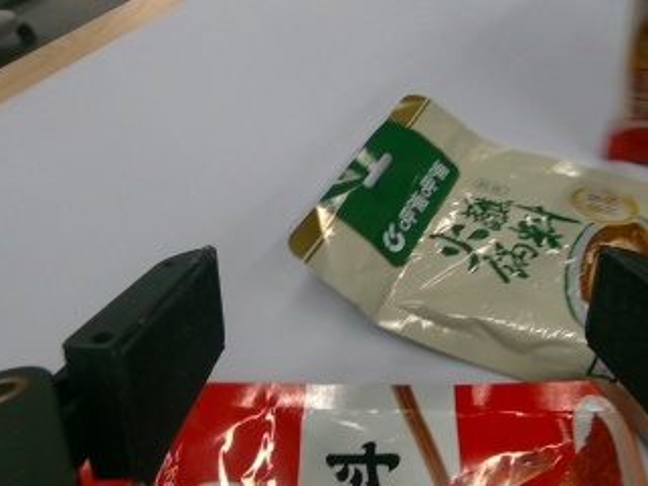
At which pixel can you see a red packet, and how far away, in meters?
(414, 446), 0.15 meters
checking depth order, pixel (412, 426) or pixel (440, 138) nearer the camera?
pixel (412, 426)
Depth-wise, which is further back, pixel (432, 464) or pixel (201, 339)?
pixel (432, 464)
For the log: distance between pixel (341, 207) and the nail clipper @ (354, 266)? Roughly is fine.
I don't see a nail clipper.
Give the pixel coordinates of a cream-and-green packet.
(495, 264)
